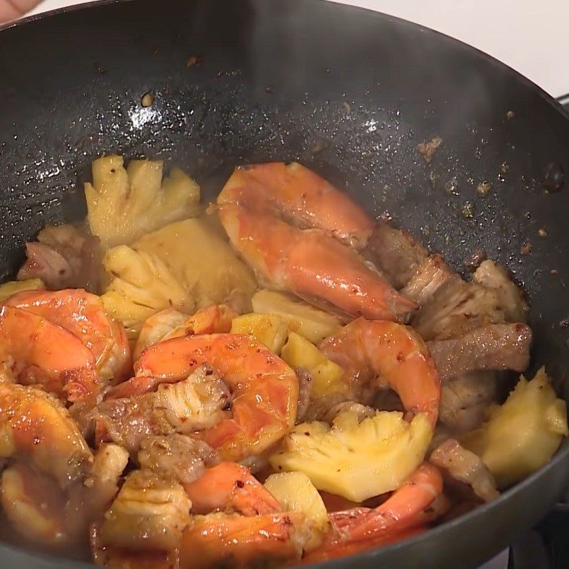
Sanity check: how long is the pineapple wedge located at (355, 452) really? Answer: approximately 1.9 inches
Can I get the width of the pineapple wedge located at (355, 452)? Answer: approximately 1.1 inches
Compute the real length of the fatty pork piece located at (163, 410). Answer: approximately 1.7 inches
How distant is the pineapple wedge located at (355, 452) from the pork slice located at (483, 350)? Answer: approximately 2.3 inches
Tell me: the orange shrimp located at (305, 247) or the pineapple wedge located at (355, 452), which is nearer the camera? Answer: the pineapple wedge
